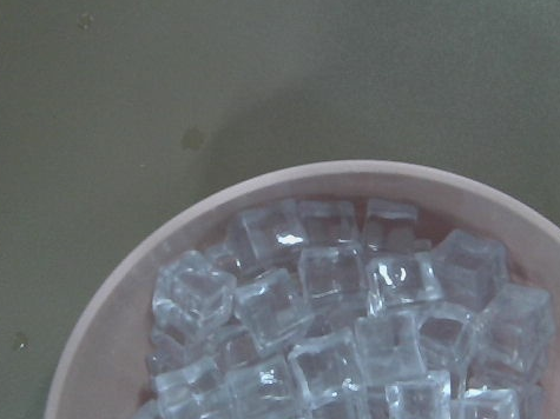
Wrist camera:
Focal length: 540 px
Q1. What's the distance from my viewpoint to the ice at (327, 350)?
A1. about 8.1 inches

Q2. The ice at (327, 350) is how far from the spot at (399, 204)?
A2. about 2.4 inches

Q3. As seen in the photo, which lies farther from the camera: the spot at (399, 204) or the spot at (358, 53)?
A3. the spot at (358, 53)

